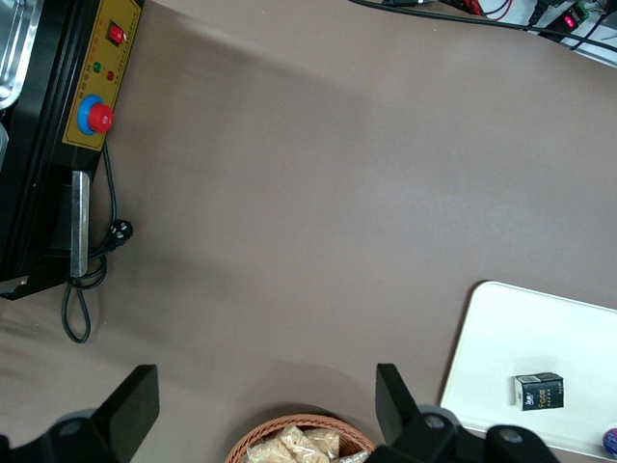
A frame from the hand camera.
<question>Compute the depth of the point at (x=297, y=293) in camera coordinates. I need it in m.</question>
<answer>0.597 m</answer>
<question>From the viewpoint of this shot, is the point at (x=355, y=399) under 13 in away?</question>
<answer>no</answer>
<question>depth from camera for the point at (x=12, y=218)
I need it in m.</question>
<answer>0.406 m</answer>
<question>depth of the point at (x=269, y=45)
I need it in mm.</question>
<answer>557 mm</answer>
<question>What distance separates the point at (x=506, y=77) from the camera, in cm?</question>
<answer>57.4 cm</answer>
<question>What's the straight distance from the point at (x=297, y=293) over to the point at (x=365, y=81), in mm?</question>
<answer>344 mm</answer>
